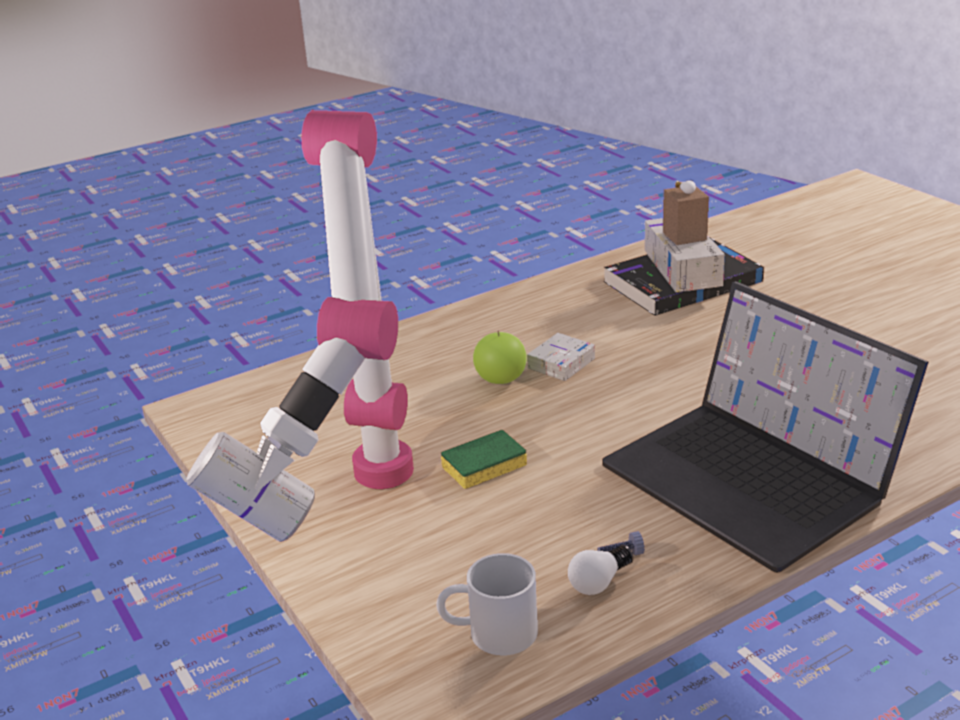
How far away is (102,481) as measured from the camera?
325.5cm

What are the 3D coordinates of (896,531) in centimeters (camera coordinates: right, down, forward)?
(53.6, 22.1, 151.0)

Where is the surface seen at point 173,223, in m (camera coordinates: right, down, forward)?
(-1.266, -0.564, 4.843)

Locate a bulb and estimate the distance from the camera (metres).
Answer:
(597,568), 1.375 metres

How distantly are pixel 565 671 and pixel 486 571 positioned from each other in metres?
0.14

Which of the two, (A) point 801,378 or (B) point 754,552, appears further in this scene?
(A) point 801,378

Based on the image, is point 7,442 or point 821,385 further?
point 7,442

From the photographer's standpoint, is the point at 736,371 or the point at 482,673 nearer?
the point at 482,673

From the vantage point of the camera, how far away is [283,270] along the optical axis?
4.39 m

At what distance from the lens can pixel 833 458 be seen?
5.134 ft

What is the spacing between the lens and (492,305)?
6.790 feet

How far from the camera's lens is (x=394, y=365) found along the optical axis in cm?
190.4

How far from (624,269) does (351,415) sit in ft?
2.38

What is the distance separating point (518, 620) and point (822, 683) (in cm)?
140.4

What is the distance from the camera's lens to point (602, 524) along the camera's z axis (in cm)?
151.8

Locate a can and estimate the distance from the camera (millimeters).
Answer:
[237,491], 1204 millimeters

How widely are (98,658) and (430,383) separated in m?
1.29

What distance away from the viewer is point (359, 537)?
152.2cm

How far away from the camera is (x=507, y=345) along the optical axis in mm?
1795
